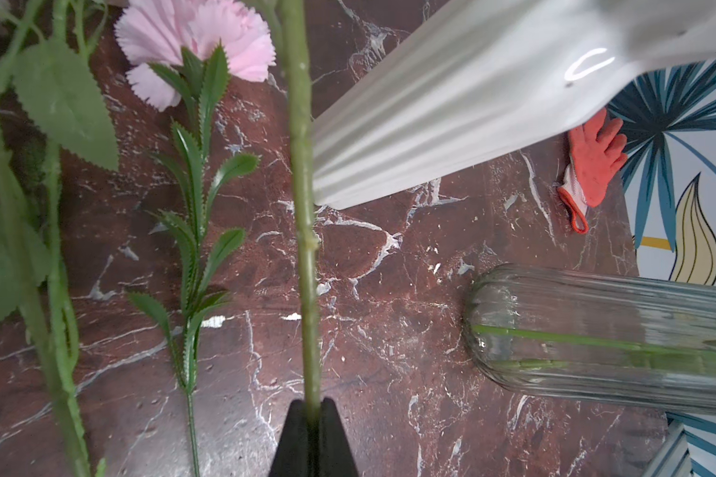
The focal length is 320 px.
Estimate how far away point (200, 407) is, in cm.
17.1
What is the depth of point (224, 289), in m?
0.184
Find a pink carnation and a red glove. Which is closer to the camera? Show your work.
Pink carnation: at (176, 15), depth: about 14.0 cm
Red glove: at (597, 143), depth: about 47.5 cm
Depths: 14.0 < 47.5
Closer to the camera: pink carnation
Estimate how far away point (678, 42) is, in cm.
7.9
